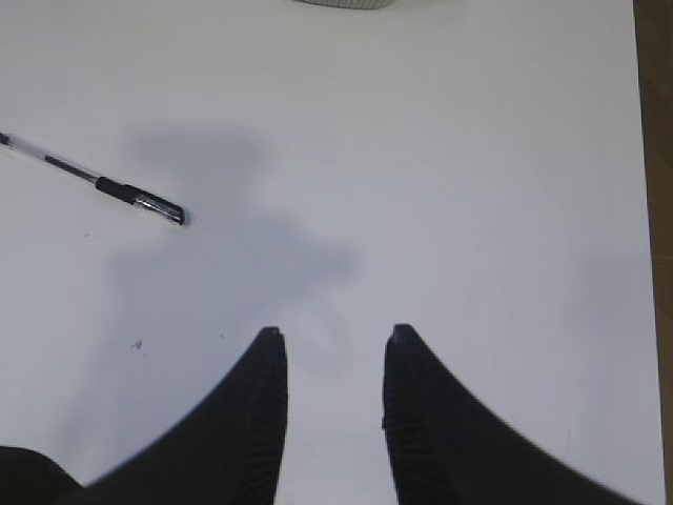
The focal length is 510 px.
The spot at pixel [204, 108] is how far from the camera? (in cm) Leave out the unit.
41.1

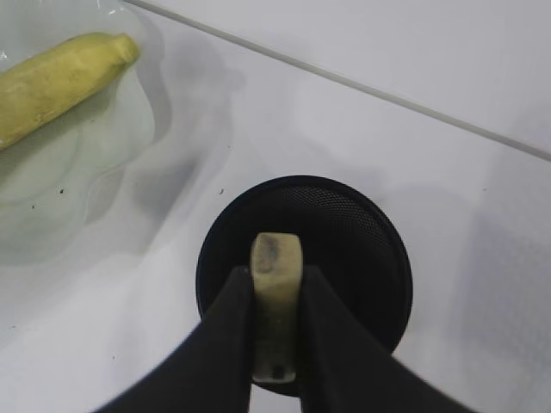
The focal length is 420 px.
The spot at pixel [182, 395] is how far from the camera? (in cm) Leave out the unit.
6.3

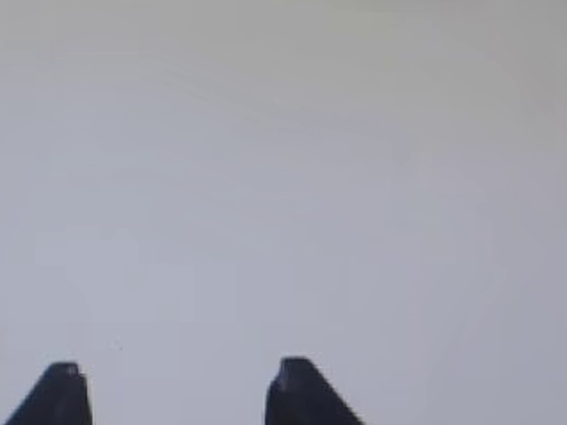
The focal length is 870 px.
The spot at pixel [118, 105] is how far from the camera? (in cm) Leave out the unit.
45.8

